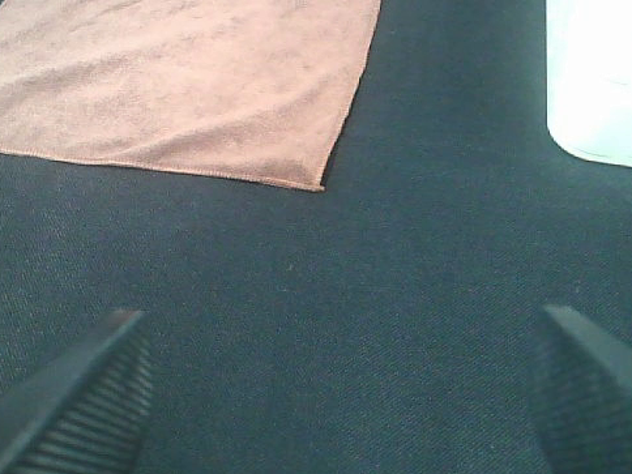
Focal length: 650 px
Estimate how far from the lens point (x=152, y=154) is.
Answer:
19.1 inches
Estimate how far from the lens point (x=106, y=173) is.
Answer:
18.8 inches
Estimate how far from the lens point (x=415, y=50) is.
Answer:
21.3 inches
